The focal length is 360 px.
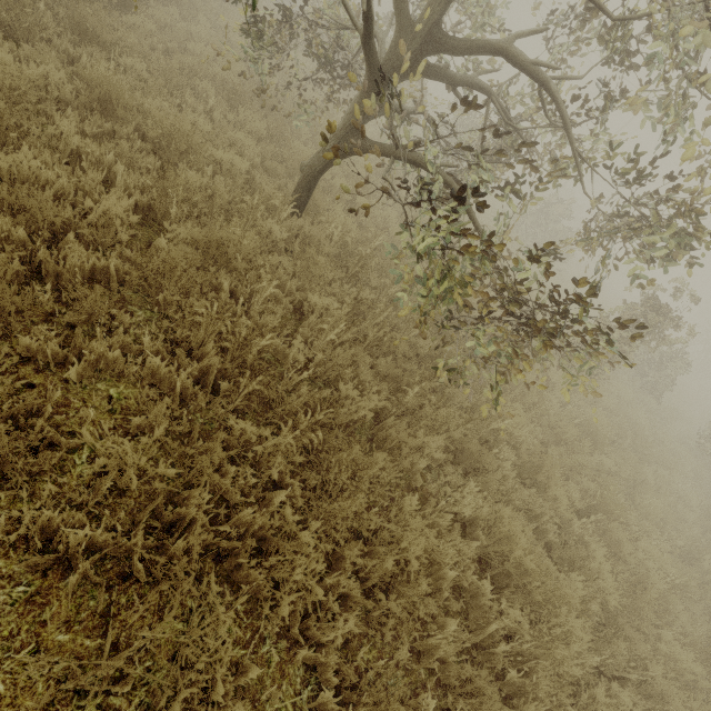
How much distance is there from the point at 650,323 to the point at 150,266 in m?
10.1

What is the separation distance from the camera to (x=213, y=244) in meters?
4.03

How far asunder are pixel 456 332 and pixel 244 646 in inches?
138

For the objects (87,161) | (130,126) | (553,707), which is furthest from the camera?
(130,126)

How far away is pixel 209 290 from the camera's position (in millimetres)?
3904

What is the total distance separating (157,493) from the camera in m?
2.54

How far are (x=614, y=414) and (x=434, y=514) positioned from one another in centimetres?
852

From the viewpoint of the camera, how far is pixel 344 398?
4309 millimetres

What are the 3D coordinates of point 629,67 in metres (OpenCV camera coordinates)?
(3.35, -3.53, 4.35)

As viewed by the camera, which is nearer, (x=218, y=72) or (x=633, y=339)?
(x=633, y=339)

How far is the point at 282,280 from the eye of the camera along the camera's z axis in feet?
16.0

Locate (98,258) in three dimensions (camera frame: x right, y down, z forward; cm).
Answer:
(-255, -96, 352)

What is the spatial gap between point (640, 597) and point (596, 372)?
574cm

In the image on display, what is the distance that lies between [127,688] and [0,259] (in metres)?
3.11

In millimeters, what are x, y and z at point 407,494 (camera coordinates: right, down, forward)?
(597, 1612, 4109)

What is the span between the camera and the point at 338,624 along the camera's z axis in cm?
256

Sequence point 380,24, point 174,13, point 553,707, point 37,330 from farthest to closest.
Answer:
point 174,13 → point 380,24 → point 553,707 → point 37,330

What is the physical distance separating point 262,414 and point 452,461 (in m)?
2.80

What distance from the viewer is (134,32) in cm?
654

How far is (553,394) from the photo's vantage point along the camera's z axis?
829cm

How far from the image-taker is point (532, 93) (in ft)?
20.6

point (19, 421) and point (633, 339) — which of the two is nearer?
point (19, 421)

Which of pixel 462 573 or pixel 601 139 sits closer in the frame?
pixel 462 573
